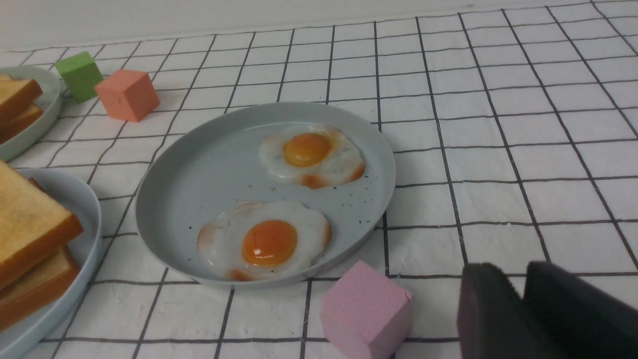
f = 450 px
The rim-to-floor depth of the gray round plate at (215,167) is 0.6 inches.
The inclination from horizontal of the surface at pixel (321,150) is 13 deg.
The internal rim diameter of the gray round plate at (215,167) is 7.1 inches.
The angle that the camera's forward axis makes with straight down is 48 deg.
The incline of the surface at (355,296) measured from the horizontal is 2 deg.
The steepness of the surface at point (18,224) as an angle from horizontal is 3 deg.
